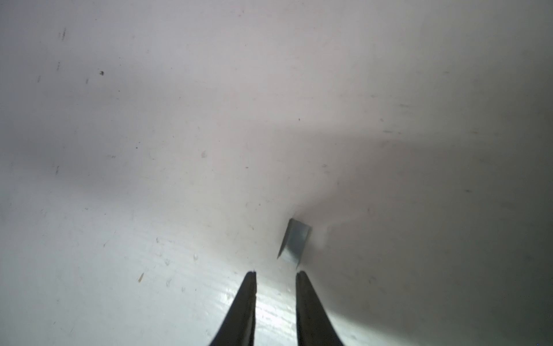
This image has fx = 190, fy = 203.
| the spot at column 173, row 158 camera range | 16 cm |
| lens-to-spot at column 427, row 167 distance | 10 cm |
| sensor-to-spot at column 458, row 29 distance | 10 cm |
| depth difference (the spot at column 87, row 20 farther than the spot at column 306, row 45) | 9 cm |
